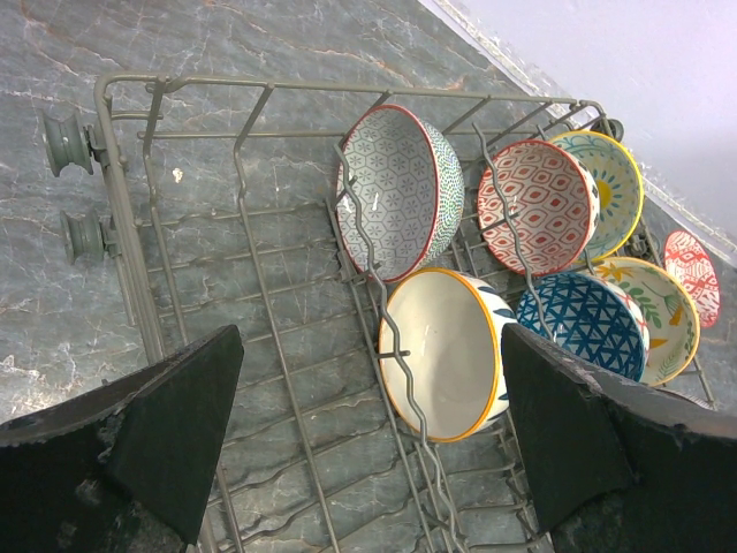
<question>Between point (337, 25) and point (527, 206), how far is it, in m?</question>
<answer>0.245 m.</answer>
<question>Work out which of point (109, 70) and point (119, 410) is closer to the camera.</question>
<answer>Point (119, 410).</answer>
<question>Does the gap between the lens and point (527, 206) exceed 0.6 m?</question>
<answer>No.</answer>
<question>Estimate depth: point (679, 63). [m]</question>
<answer>0.477 m.</answer>
